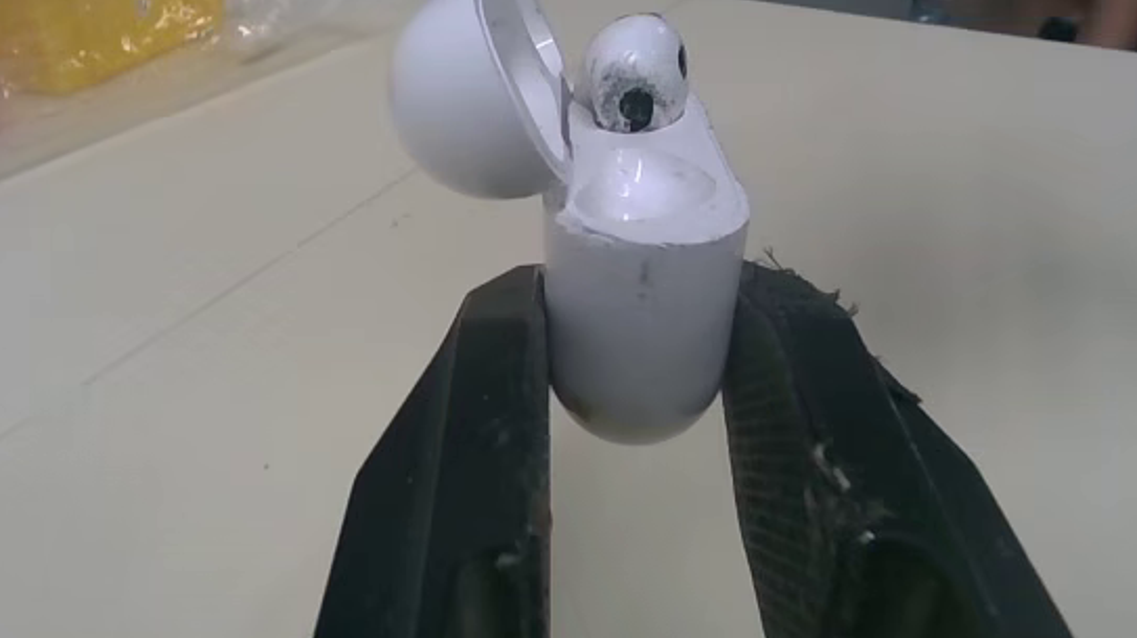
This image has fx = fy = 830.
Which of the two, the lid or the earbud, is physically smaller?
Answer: The earbud
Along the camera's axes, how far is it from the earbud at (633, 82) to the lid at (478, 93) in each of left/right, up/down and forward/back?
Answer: Left 0.015 m, down 0.002 m, back 0.007 m
